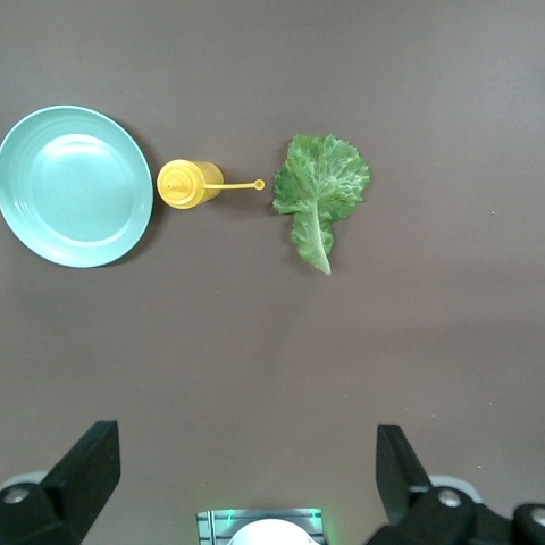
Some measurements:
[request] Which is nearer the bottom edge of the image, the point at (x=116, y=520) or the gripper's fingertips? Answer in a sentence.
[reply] The point at (x=116, y=520) is closer to the bottom edge than the gripper's fingertips.
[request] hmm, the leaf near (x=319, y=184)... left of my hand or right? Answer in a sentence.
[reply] To bring the tool in line with the leaf near (x=319, y=184), nudge it right.
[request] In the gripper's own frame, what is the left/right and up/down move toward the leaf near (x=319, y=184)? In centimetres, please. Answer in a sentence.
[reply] In the gripper's frame, pointing the fingers straight at the leaf near (x=319, y=184) calls for a shift of 6.3 centimetres right and 12.6 centimetres up.
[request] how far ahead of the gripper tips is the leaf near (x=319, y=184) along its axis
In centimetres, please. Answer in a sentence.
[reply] The leaf near (x=319, y=184) lies ahead of the gripper tips, along the gripper axis, by 40.1 centimetres.
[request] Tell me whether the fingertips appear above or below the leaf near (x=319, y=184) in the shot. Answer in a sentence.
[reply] In the shot, the fingertips are below the leaf near (x=319, y=184).
